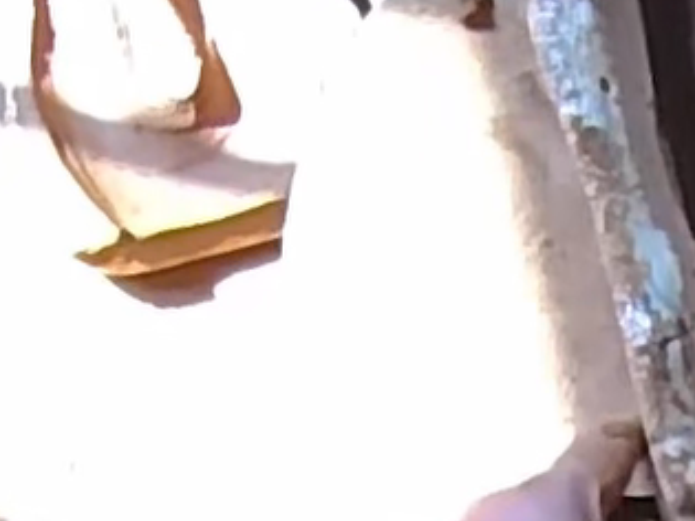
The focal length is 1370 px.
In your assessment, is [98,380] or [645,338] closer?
[645,338]

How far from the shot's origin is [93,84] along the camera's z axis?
790 mm

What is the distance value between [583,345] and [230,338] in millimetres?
323

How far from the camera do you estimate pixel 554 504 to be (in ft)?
1.38

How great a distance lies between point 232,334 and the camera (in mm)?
800

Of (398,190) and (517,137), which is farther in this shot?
(398,190)

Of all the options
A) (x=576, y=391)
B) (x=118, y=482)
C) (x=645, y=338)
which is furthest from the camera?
(x=118, y=482)

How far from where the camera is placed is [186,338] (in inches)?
31.39

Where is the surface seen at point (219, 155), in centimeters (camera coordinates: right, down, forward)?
(-7.5, -6.2, 80.1)

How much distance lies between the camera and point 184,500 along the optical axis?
0.77 metres

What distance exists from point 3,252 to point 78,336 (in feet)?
0.22

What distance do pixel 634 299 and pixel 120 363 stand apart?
40.9 centimetres

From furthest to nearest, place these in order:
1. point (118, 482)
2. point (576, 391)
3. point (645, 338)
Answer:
1. point (118, 482)
2. point (576, 391)
3. point (645, 338)

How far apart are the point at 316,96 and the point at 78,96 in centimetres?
14.1

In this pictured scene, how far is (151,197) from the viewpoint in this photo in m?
0.79

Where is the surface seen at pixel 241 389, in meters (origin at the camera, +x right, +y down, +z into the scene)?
(-0.061, 0.074, 0.792)

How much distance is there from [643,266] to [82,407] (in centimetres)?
41.2

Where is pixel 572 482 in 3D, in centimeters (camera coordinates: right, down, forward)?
(6.7, 6.6, 42.6)

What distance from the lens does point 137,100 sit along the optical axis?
787 millimetres

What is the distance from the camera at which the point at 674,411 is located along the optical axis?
1.463 feet

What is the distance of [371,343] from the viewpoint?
0.80m

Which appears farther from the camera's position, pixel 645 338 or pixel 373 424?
pixel 373 424

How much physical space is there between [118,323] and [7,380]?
0.07 metres
